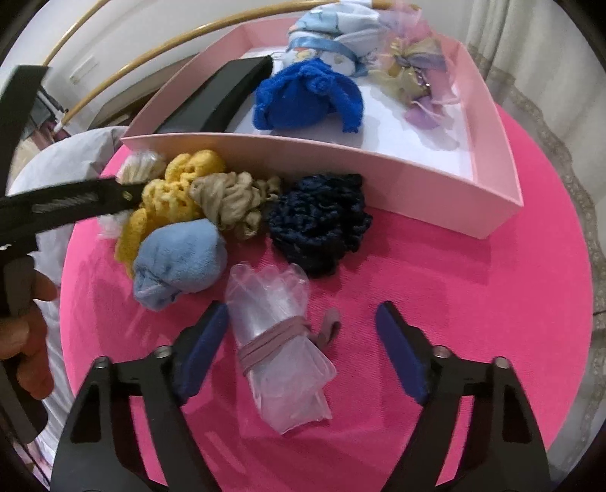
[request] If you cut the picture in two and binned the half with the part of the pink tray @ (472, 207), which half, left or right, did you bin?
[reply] right
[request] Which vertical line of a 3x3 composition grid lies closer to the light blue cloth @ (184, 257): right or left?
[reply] left
